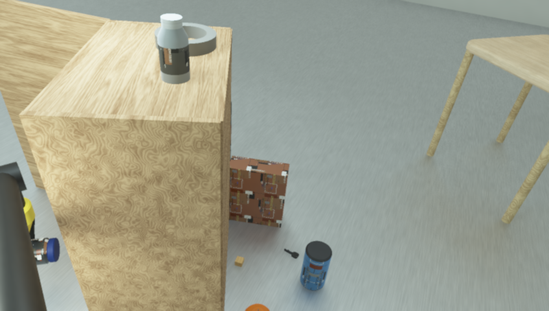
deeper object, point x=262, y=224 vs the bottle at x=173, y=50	point x=262, y=224
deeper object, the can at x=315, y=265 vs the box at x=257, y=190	the box
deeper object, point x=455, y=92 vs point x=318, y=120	point x=318, y=120
